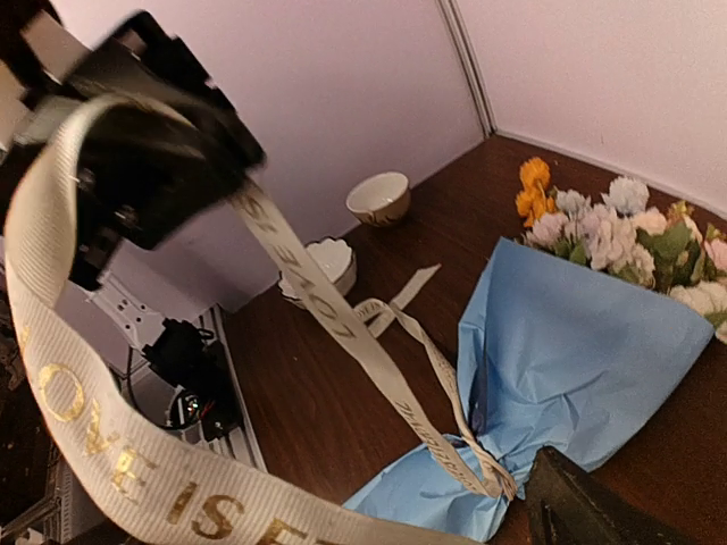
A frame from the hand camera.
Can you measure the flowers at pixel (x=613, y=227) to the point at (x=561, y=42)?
42.5 cm
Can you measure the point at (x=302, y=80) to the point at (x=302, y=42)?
7.1 cm
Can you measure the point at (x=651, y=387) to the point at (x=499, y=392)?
14.1 cm
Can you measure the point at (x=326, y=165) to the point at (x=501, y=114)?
41.0 cm
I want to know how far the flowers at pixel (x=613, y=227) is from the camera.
29.3 cm
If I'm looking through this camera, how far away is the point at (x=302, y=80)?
63.5 cm
